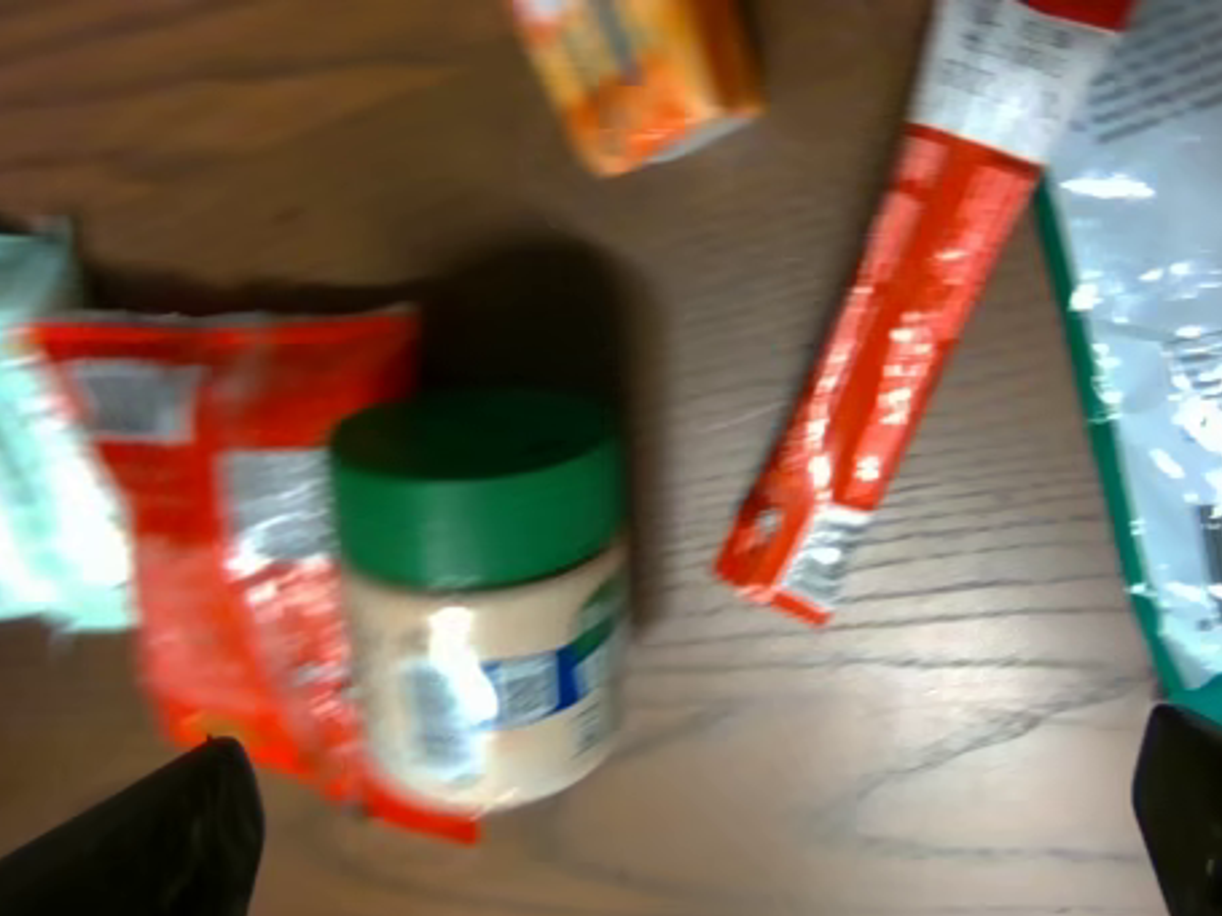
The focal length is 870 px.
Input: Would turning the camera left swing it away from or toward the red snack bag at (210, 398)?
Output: toward
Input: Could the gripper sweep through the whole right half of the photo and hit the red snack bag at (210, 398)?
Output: no
